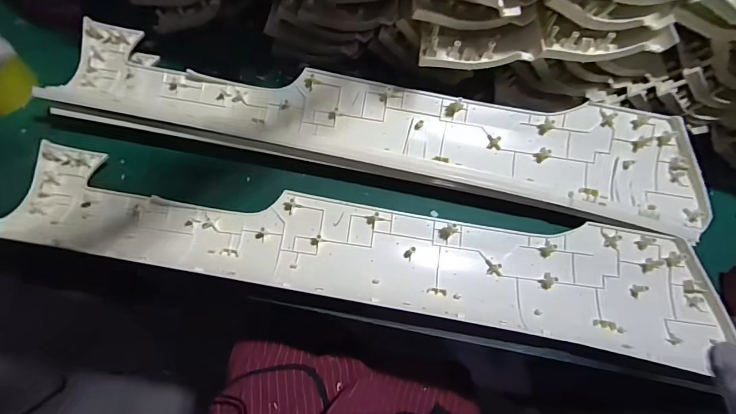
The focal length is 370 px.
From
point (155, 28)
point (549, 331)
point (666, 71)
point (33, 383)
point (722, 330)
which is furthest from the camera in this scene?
point (33, 383)

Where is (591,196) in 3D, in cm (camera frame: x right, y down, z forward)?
(27.6, -1.3, 47.7)

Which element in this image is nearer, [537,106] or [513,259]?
[513,259]

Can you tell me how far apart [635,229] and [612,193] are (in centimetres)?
5.3

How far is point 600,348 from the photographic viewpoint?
1.325ft

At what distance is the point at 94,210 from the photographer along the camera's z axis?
1.434 ft

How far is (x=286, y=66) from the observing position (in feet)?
1.897

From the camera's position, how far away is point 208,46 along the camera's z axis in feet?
1.906

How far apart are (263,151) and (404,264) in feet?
0.757

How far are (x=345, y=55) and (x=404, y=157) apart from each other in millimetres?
197

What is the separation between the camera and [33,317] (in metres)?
0.740

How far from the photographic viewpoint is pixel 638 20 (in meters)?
0.420

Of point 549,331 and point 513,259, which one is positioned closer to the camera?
point 549,331

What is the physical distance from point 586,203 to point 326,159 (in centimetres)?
32.8

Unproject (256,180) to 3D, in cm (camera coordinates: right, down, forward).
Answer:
(-14.8, -3.5, 48.6)

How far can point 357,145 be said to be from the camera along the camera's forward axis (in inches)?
19.30

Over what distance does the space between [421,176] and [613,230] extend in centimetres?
23.9

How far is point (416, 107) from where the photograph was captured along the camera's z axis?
502 millimetres

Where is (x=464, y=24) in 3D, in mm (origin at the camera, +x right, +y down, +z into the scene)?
(117, -224, 466)

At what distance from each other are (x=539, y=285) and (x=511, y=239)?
0.062 m

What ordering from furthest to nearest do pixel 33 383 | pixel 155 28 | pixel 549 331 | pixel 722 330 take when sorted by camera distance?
pixel 33 383
pixel 155 28
pixel 722 330
pixel 549 331

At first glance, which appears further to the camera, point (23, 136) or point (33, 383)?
point (33, 383)

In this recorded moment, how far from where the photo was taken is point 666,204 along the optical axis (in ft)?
1.608
